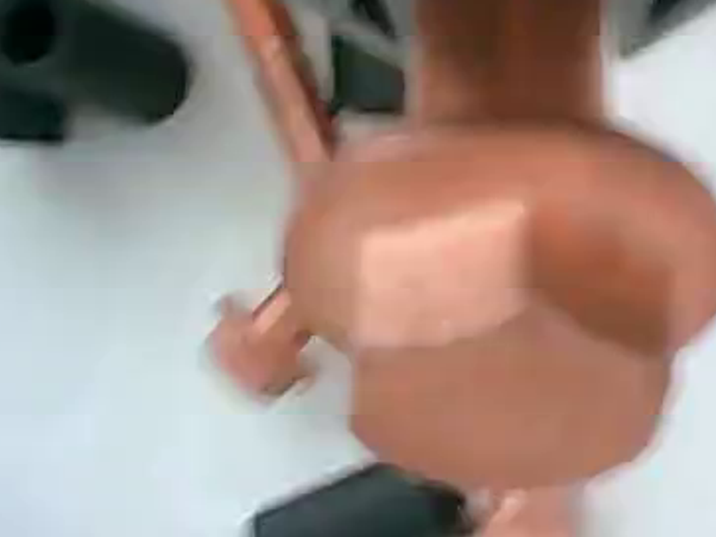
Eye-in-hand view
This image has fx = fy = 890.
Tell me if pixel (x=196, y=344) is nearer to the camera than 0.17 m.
No.
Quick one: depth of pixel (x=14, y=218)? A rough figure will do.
Approximately 0.28 m.
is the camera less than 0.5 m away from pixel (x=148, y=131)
Yes.
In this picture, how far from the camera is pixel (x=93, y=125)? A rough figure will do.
Approximately 0.28 m.
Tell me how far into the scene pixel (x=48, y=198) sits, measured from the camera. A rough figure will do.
Approximately 0.28 m.
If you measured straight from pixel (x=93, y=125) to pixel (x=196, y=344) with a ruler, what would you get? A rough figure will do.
Approximately 0.08 m.
